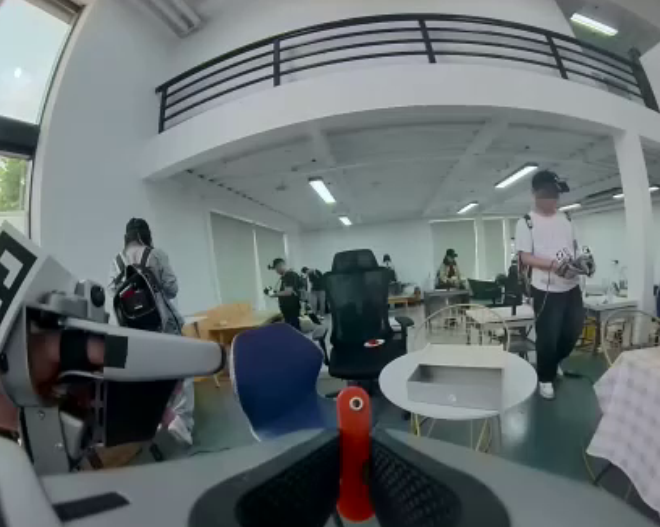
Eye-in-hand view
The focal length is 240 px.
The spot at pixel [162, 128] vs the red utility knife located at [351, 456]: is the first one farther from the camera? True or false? True
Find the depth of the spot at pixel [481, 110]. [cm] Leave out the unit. 184.9
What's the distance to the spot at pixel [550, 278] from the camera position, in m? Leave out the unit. 1.275
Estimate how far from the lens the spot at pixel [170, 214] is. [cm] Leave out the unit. 290.3
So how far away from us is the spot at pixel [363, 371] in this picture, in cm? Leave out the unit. 129.1
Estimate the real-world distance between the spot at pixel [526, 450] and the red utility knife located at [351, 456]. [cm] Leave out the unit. 158.6
